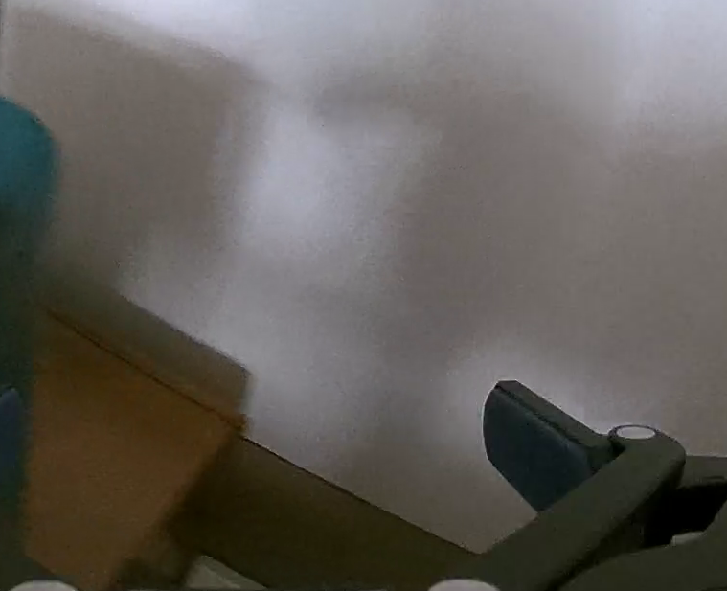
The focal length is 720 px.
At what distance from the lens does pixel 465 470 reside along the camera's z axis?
67.7cm

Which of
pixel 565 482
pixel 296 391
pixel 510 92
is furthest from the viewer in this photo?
pixel 296 391

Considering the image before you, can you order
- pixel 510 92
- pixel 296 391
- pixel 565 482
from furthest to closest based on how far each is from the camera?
pixel 296 391, pixel 510 92, pixel 565 482

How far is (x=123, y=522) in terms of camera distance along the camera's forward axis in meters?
0.476

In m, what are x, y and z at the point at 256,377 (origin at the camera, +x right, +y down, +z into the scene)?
(-0.104, 0.081, 0.693)

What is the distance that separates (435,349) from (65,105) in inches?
15.66

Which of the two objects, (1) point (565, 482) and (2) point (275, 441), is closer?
(1) point (565, 482)

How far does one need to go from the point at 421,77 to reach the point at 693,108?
0.202 meters

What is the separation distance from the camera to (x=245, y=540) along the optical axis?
822mm

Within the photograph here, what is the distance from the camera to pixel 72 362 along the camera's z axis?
1.860 ft

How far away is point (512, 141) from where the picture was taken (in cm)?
50.8

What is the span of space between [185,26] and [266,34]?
7.1cm

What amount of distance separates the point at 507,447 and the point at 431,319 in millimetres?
473

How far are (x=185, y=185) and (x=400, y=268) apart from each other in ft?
0.656

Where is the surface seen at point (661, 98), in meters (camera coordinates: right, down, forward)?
(0.214, -0.133, 0.461)

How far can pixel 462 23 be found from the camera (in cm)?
47.4

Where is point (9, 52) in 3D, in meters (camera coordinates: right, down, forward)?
(-0.328, -0.224, 0.579)

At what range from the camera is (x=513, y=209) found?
0.534 m

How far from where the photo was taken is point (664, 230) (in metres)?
0.508

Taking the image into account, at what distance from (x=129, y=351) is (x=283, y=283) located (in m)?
0.152

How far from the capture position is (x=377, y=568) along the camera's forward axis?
78.2cm

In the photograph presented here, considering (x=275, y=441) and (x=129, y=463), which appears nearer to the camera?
(x=129, y=463)

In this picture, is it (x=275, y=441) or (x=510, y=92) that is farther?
(x=275, y=441)
